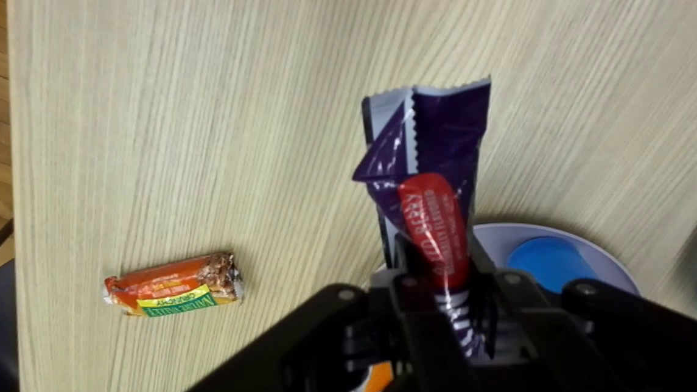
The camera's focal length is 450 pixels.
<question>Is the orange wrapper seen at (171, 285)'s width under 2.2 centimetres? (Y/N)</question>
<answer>N.</answer>
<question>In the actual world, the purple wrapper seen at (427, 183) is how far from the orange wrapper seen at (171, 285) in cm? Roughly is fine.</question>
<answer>31 centimetres.</answer>
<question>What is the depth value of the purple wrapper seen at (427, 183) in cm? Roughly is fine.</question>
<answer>13 centimetres.</answer>
